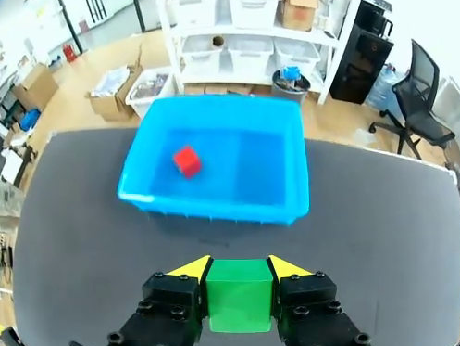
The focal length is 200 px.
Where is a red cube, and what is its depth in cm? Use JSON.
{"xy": [186, 159], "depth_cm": 25.9}
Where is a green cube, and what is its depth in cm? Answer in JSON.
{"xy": [237, 284], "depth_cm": 8.4}
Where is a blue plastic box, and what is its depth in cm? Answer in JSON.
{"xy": [247, 138], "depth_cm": 31.1}
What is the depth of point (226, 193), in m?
0.274
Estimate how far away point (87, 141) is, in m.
0.309
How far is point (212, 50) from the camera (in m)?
1.027
